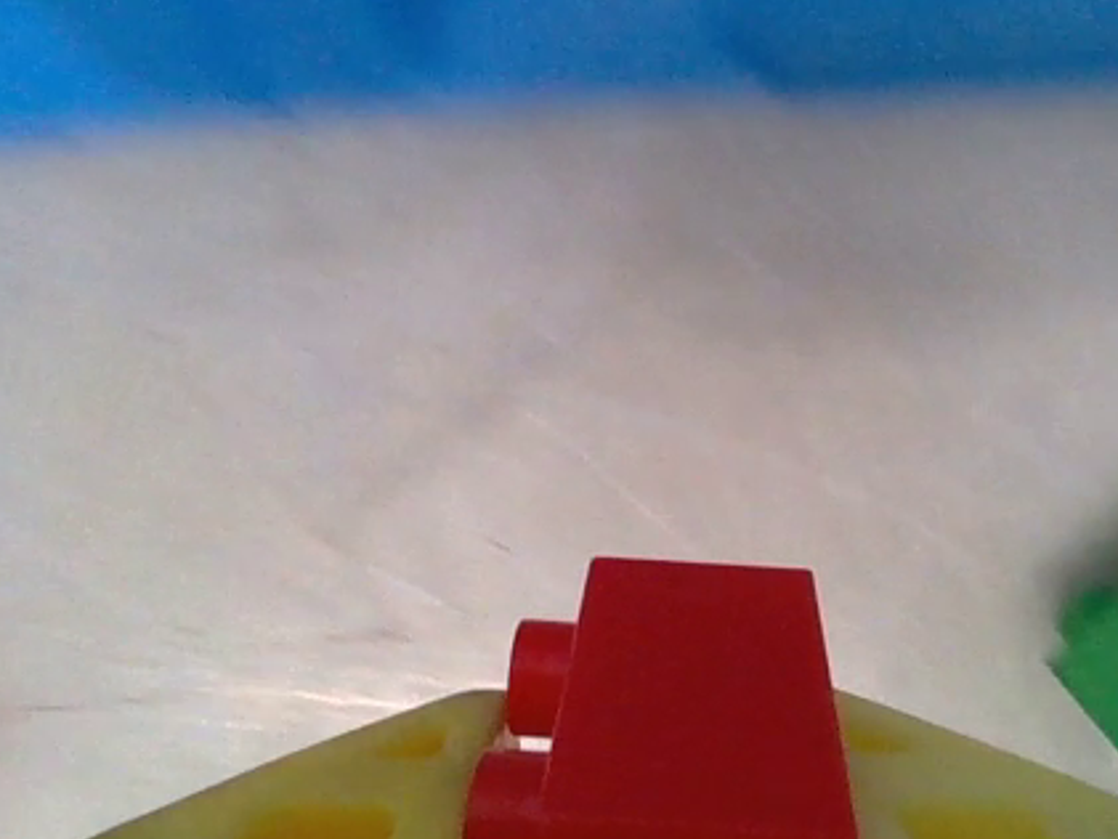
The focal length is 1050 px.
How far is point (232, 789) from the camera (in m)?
0.071
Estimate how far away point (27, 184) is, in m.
0.156
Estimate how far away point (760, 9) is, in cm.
8.5
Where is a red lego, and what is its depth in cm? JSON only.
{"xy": [675, 837], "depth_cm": 6.5}
